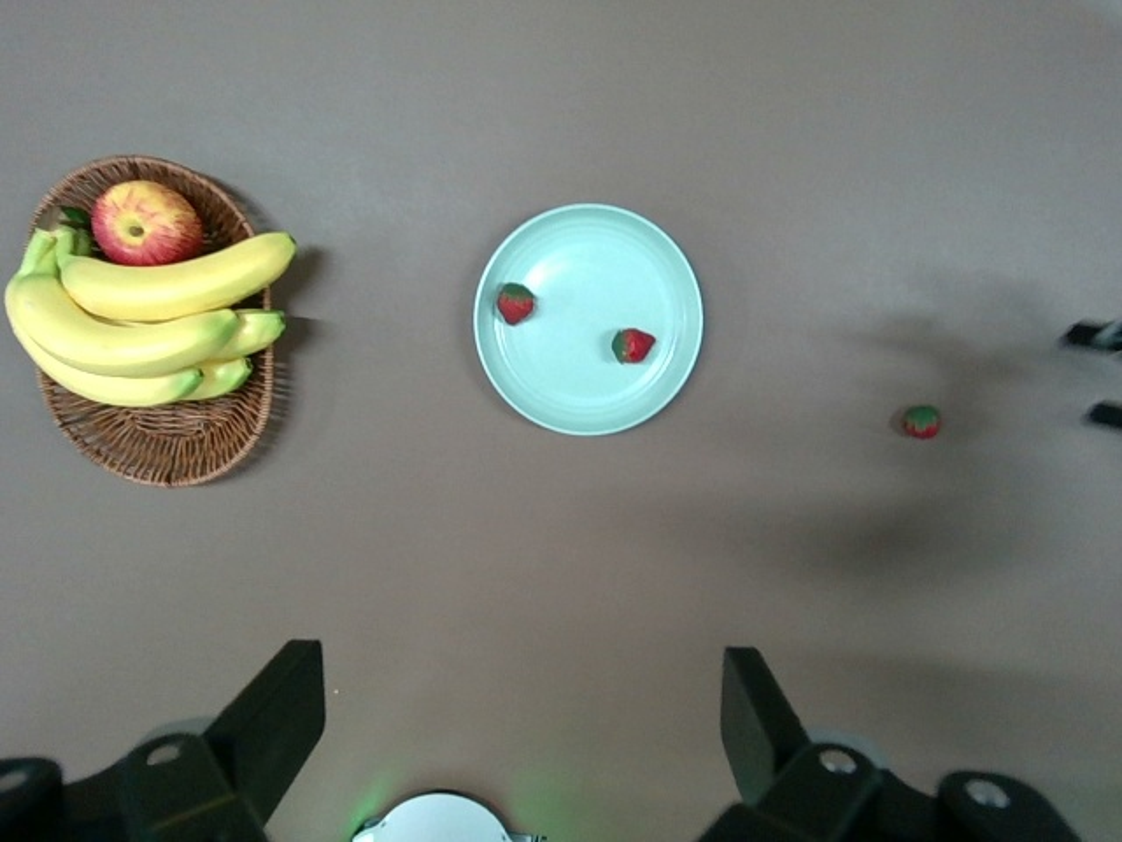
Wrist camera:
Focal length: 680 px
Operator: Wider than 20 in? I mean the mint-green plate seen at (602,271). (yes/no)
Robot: no
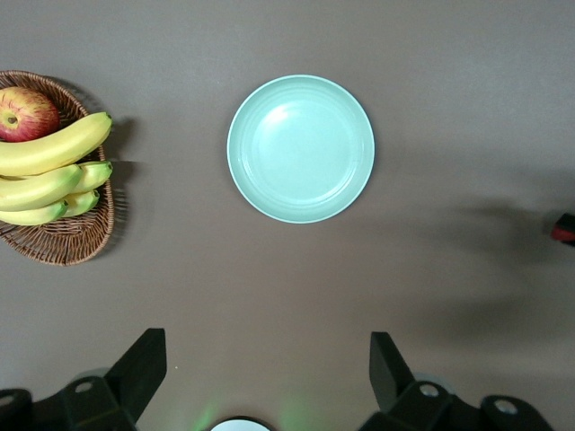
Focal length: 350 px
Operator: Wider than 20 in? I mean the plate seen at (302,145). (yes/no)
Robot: no
